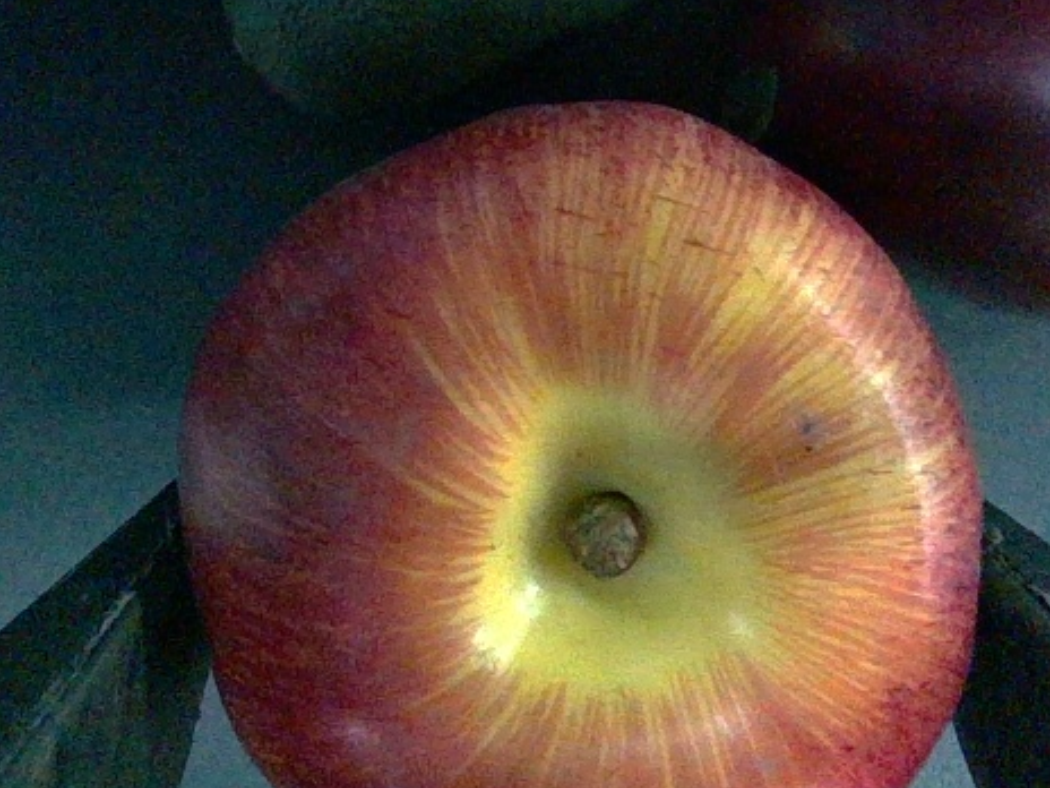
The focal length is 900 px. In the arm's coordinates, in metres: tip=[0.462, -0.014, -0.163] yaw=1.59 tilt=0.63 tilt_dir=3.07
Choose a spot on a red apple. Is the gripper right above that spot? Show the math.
Red apple: at (584, 487)
Going straight down, the gripper lands at: (564, 496)
Offset right in the picture ≈ -0.004 m
Offset up in the picture ≈ 0.004 m
Picture right, in the arm's axes = (cos(yaw), sin(yaw)) = (cos(1.59), sin(1.59)) = (-0.019, 1.000)
Picture up, in the arm's axes = (-sin(yaw), cos(yaw)) = (-1.000, -0.019)
Move = offset right × picture right + offset up × picture up = -0.004 × (-0.019, 1.000) + 0.004 × (-1.000, -0.019) = (-0.004, -0.004) m
New position = tip + move = (0.462, -0.014) + (-0.004, -0.004) = (0.458, -0.018) m
Length of the move = √((-0.004)² + (-0.004)²) = 0.006 m
Lined up (within 0.02 m)? 0.006 < 0.02, so yes
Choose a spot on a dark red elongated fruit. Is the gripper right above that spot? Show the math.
Dark red elongated fruit: at (1003, 35)
Going straight down, the gripper lands at: (564, 496)
Offset right in the picture ≈ 0.040 m
Offset up in the picture ≈ 0.047 m
Picture right, in the arm's axes = (cos(yaw), sin(yaw)) = (cos(1.59), sin(1.59)) = (-0.019, 1.000)
Picture up, in the arm's axes = (-sin(yaw), cos(yaw)) = (-1.000, -0.019)
Move = offset right × picture right + offset up × picture up = 0.040 × (-0.019, 1.000) + 0.047 × (-1.000, -0.019) = (-0.048, 0.039) m
New position = tip + move = (0.462, -0.014) + (-0.048, 0.039) = (0.414, 0.025) m
Length of the move = √((-0.048)² + 0.039²) = 0.062 m
Lined up (within 0.02 m)? 0.062 ≥ 0.02, so no
